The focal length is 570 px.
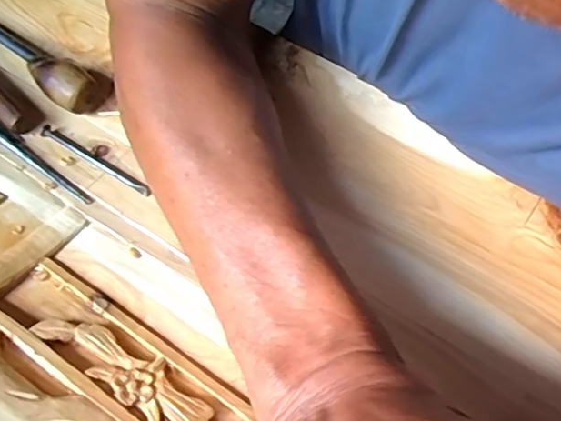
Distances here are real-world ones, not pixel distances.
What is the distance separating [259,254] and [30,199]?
0.540 ft

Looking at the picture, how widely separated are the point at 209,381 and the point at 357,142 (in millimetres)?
171

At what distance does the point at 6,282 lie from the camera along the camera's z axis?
0.295m

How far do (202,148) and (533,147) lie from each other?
16.3 centimetres

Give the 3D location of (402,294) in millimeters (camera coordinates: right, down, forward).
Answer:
(68, 46, 323)

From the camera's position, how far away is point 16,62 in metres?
0.388

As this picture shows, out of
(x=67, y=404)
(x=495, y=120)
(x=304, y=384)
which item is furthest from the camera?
(x=495, y=120)

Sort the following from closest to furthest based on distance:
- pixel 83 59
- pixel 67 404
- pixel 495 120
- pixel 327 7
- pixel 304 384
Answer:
pixel 304 384 < pixel 67 404 < pixel 495 120 < pixel 327 7 < pixel 83 59

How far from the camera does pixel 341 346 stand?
222mm

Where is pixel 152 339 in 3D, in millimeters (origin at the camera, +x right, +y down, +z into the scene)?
(-65, 65, 292)

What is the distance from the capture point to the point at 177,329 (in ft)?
0.981

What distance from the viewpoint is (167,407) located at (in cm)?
26.8

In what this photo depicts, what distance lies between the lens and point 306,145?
36.5 centimetres

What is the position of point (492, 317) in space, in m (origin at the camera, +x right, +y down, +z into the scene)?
(0.115, 0.058, 0.318)

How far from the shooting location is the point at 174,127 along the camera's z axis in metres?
0.274

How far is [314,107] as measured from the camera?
37.7 cm

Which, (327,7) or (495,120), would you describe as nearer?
(495,120)

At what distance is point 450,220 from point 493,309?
5.5 centimetres

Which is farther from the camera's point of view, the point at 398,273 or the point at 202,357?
the point at 398,273

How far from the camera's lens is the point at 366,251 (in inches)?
12.93

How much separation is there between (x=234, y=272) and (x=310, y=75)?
7.35 inches

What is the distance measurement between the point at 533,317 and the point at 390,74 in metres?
0.157

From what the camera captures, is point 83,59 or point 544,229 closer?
point 544,229
